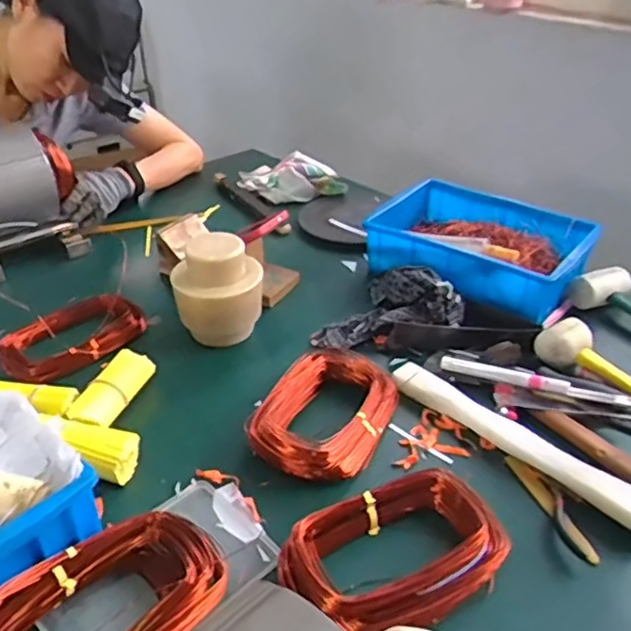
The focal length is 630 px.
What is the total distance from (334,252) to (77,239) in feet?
1.371

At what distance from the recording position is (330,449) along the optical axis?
625 mm

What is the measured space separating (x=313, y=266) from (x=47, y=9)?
571 mm

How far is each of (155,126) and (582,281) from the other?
865mm

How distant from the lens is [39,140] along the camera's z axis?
0.979m

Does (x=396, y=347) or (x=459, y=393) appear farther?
(x=396, y=347)

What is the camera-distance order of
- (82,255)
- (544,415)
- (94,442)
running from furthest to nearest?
(82,255)
(544,415)
(94,442)

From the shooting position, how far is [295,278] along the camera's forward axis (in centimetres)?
93.3

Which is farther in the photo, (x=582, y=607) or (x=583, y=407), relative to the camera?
(x=583, y=407)

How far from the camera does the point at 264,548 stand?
22.04 inches

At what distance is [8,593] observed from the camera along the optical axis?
0.476 m

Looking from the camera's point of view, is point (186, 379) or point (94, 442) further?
point (186, 379)

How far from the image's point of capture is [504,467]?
2.133ft

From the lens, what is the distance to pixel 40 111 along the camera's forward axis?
1139 mm

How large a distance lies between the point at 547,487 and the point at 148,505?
388 millimetres

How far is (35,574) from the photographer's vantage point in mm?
496

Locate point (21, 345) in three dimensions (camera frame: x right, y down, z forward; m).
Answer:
(-0.369, 0.037, 0.788)

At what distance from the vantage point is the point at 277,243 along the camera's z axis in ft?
3.639

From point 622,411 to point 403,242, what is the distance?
0.372 metres

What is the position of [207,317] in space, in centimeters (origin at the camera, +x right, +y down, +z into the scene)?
(-13.2, 0.3, 77.1)

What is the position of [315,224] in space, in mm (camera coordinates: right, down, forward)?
(-1, -158, 1099)

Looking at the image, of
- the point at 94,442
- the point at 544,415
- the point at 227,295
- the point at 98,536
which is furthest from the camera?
the point at 227,295

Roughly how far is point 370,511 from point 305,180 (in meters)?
0.765
